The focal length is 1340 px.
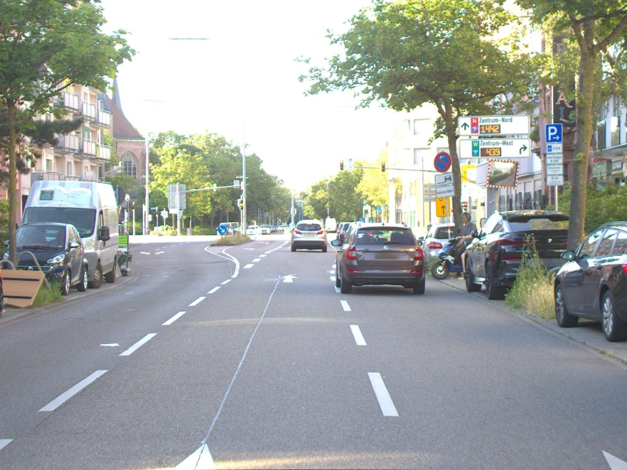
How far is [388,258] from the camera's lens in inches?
1038

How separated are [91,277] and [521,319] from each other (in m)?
12.4

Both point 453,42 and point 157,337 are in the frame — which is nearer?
point 157,337

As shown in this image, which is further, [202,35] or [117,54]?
[202,35]

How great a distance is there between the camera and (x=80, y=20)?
2635 centimetres

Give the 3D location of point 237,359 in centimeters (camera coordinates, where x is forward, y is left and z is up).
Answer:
(1470, 83, -136)

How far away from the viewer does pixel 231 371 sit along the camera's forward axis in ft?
44.3

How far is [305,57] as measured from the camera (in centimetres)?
3618

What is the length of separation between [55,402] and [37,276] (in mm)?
13504

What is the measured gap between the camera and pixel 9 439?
9.55 m

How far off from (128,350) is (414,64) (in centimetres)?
1947

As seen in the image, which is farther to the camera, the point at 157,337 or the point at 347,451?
the point at 157,337

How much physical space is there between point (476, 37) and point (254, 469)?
26473 millimetres

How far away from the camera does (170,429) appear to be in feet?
32.0

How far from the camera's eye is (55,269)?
93.6 feet

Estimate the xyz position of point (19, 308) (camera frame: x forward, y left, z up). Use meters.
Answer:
(24.35, 5.35, -1.32)

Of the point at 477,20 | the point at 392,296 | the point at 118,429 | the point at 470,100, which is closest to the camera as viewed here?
the point at 118,429

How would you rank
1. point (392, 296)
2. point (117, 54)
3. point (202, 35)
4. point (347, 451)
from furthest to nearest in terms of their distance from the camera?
point (202, 35)
point (392, 296)
point (117, 54)
point (347, 451)

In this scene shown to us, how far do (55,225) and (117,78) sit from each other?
575 centimetres

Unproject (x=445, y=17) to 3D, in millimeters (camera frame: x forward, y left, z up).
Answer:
(34801, -3423, 5586)

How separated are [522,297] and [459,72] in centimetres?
1099

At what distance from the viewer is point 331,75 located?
38.1 meters

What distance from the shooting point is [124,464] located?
8485mm
